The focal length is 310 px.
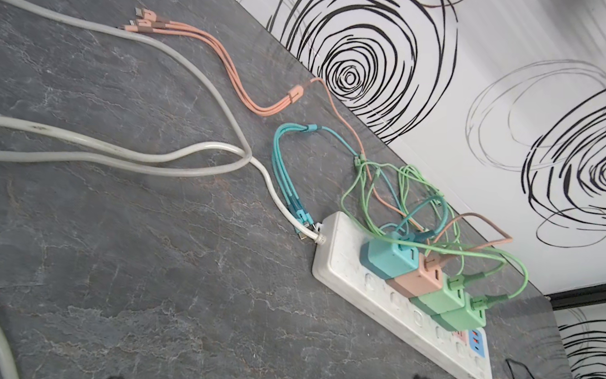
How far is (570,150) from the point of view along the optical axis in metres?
0.593

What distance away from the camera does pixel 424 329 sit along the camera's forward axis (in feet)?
1.214

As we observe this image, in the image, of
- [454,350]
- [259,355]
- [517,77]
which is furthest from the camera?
[517,77]

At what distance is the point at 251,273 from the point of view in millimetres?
282

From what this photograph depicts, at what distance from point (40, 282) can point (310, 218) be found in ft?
0.835

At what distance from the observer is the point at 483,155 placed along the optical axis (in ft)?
2.054

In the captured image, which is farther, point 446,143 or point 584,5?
point 446,143

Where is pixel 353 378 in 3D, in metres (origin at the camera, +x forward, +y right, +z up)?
(0.306, 0.050, -0.182)

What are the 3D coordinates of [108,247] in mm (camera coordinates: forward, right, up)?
(210, -146, -41)

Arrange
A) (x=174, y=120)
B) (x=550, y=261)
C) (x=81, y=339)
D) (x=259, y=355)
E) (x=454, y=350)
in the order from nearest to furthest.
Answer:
(x=81, y=339) → (x=259, y=355) → (x=174, y=120) → (x=454, y=350) → (x=550, y=261)

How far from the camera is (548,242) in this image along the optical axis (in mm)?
731

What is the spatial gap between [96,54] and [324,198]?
0.286 m

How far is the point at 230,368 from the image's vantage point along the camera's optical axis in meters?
0.230

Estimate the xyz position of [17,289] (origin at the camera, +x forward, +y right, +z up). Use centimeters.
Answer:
(16.6, -17.7, -5.8)

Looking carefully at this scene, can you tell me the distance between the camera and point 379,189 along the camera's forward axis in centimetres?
50.3

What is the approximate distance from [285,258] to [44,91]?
25.3cm

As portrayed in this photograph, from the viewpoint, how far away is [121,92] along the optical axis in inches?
10.84

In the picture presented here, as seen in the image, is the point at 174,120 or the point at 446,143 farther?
the point at 446,143

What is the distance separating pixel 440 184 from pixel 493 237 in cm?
19.2

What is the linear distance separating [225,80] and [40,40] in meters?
0.182

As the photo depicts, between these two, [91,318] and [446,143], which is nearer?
[91,318]

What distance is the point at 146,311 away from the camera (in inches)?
8.21

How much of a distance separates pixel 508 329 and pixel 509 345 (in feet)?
0.101
